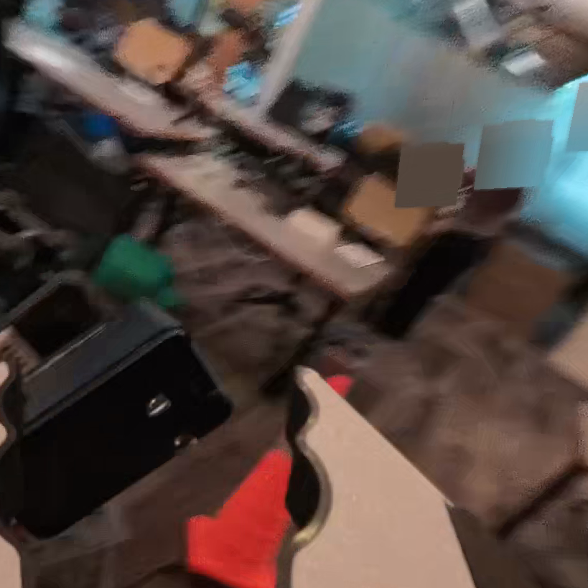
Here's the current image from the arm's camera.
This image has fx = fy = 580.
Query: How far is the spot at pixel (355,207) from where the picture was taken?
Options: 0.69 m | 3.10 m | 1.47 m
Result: 3.10 m
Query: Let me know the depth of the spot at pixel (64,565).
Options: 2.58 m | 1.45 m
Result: 1.45 m
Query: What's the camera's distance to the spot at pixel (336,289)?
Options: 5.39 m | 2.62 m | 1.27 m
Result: 2.62 m
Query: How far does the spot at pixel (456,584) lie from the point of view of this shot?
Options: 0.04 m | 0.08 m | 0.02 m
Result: 0.08 m
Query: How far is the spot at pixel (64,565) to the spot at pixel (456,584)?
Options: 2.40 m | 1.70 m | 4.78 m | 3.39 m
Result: 1.70 m
